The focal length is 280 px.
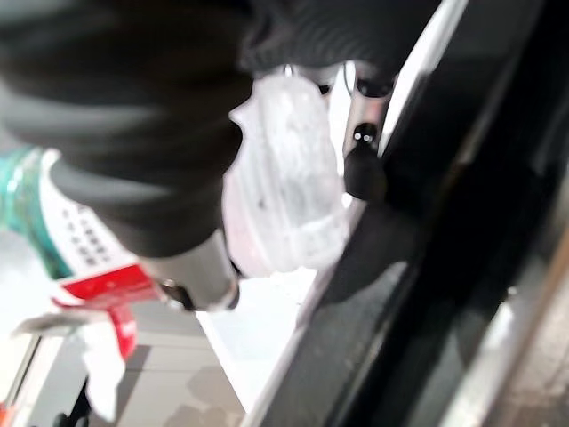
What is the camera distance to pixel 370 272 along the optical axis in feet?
0.381

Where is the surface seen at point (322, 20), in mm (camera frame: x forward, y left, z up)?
(60, -11, 44)

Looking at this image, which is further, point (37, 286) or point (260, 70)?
point (37, 286)

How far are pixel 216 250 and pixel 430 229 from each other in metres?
0.081

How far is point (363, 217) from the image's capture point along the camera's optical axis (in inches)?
4.79

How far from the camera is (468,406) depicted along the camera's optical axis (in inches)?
3.66

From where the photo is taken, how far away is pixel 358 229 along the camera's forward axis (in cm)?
12.2

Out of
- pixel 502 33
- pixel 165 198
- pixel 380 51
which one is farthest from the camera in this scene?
pixel 502 33

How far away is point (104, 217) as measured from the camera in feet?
0.199

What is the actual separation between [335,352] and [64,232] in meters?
0.109

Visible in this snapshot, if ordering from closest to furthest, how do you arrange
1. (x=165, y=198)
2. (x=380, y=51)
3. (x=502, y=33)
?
(x=165, y=198), (x=380, y=51), (x=502, y=33)

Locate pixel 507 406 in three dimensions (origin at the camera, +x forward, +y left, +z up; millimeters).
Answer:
(91, -77, -59)

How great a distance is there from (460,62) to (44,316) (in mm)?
194

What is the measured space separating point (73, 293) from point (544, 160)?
0.168 m

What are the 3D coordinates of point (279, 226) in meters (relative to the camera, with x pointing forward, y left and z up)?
(0.093, -0.003, 0.000)

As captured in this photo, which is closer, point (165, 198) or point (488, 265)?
point (165, 198)

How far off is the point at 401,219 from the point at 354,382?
67mm

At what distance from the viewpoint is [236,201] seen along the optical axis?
0.284ft

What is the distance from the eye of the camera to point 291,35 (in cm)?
6.1

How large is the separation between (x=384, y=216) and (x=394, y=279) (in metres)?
0.026

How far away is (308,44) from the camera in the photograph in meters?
0.067

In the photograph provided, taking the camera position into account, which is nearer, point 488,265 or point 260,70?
point 260,70

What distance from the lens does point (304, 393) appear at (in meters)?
0.120
